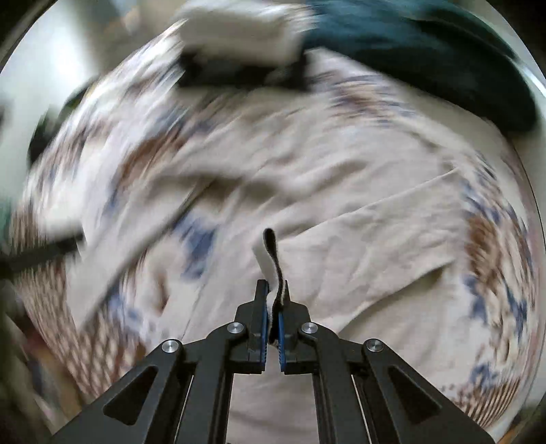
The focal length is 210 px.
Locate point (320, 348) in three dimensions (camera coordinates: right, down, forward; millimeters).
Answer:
(17, 41, 64)

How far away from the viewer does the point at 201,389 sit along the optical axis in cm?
4.5

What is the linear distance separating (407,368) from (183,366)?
78 mm

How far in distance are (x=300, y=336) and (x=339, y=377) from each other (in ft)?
0.09

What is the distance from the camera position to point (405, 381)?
44 millimetres

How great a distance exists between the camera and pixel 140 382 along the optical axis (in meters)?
0.04

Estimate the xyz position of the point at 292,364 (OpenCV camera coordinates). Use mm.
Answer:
(7, 46, 62)

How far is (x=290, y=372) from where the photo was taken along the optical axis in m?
0.06

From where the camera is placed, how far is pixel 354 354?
0.209 ft

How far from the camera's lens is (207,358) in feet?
0.19

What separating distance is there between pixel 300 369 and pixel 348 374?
0.02 m

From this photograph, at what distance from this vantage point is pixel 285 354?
0.07 meters

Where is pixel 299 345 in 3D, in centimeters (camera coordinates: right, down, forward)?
(1.0, 4.3, 7.0)

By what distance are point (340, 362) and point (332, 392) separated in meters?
0.01

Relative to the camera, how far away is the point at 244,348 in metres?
0.07

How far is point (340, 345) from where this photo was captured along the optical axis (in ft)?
0.21
